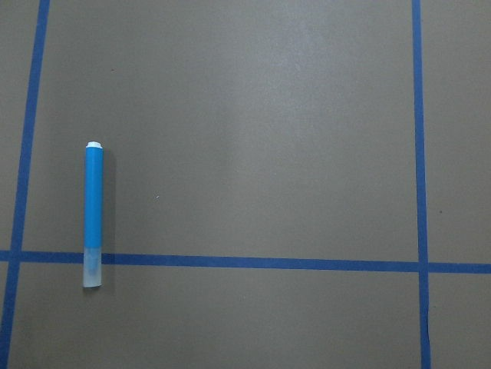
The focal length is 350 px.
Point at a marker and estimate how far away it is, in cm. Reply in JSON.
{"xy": [94, 153], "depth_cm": 33.1}
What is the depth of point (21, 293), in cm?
31.9
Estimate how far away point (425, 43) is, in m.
0.393
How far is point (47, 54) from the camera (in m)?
0.353
